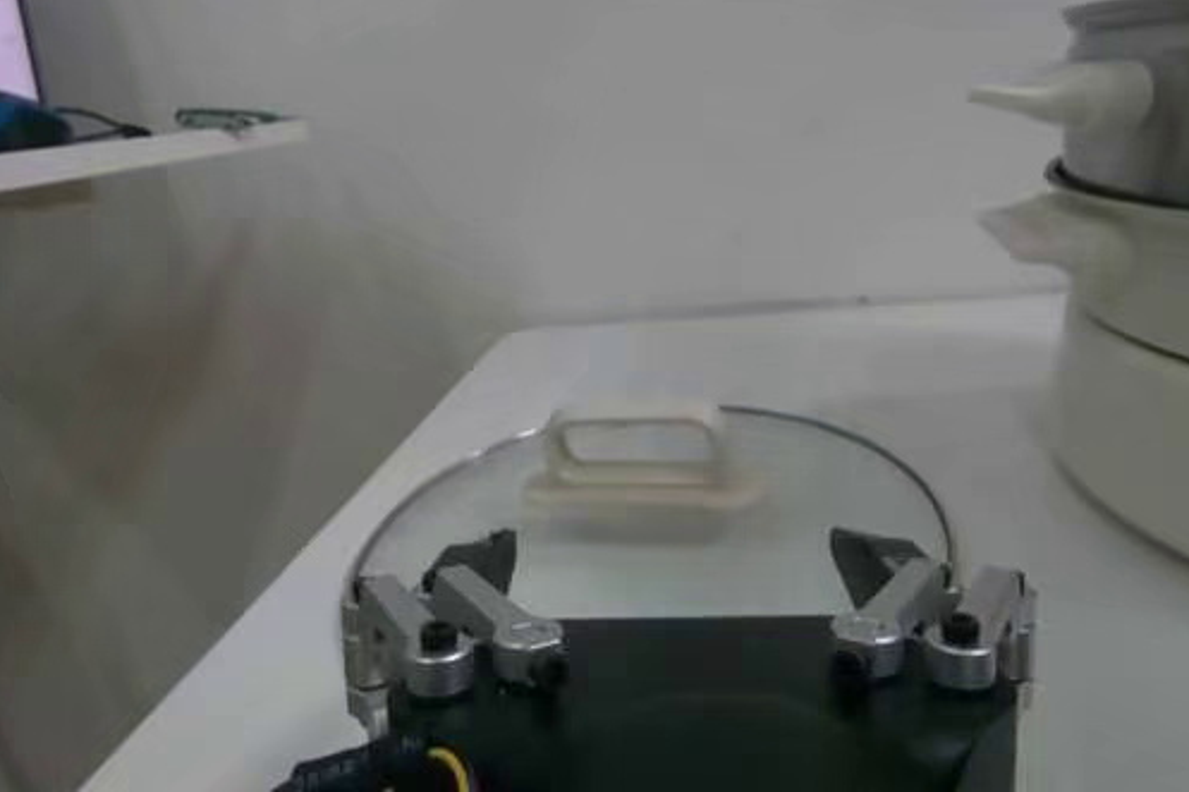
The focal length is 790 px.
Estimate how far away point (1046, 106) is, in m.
0.30
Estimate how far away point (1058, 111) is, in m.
0.30
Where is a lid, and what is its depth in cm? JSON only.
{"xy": [666, 546], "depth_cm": 37.4}
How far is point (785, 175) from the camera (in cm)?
66.9
